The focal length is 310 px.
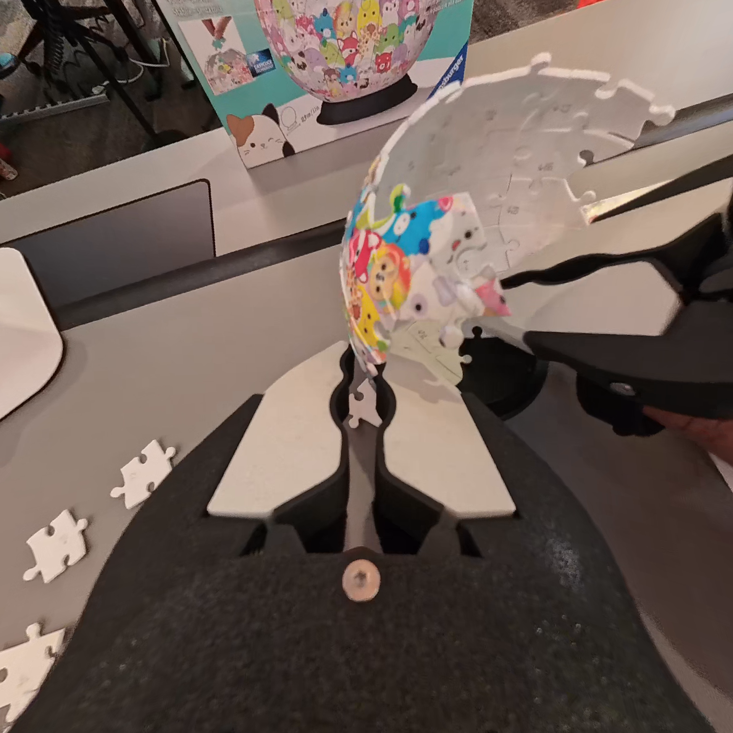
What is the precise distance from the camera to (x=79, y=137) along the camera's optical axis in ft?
5.210

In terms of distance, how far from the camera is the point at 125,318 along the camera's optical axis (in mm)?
226

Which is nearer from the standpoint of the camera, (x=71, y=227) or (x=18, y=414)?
(x=18, y=414)

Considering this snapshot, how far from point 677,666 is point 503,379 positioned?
12.9cm

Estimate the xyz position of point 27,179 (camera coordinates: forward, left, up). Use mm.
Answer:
(1519, 1674, 923)

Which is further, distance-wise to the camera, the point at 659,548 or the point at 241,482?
the point at 659,548

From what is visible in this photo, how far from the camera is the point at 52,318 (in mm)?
236

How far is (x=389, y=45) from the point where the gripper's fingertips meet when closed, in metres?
0.227

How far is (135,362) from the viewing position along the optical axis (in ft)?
0.692

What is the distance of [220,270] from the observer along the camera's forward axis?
23.0cm

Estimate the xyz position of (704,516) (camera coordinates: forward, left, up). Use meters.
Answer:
(0.137, -0.150, -0.067)

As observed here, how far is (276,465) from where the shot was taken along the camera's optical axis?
72 millimetres

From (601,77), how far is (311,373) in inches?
5.25

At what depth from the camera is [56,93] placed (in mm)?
1779

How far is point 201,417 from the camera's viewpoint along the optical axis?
18.9cm

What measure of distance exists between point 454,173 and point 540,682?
150 mm

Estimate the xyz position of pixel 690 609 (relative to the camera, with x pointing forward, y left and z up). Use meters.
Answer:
(0.126, -0.133, -0.100)

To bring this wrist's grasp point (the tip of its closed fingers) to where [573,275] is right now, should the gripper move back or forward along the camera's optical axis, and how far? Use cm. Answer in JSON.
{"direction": "back", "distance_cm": 2.0}

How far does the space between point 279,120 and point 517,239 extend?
209 millimetres

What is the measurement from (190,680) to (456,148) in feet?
0.516

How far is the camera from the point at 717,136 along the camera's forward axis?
0.683 feet

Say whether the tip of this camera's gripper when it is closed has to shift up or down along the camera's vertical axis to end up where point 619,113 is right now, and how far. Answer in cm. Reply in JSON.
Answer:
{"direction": "up", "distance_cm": 7.8}

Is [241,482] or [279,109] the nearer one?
[241,482]

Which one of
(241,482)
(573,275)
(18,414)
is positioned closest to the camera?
(241,482)

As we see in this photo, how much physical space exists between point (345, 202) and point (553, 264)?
0.168 m

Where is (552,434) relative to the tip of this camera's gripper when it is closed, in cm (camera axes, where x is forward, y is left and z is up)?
(1.4, -9.7, -4.5)

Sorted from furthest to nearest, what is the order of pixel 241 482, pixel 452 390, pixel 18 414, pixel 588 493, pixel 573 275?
pixel 18 414, pixel 588 493, pixel 573 275, pixel 452 390, pixel 241 482
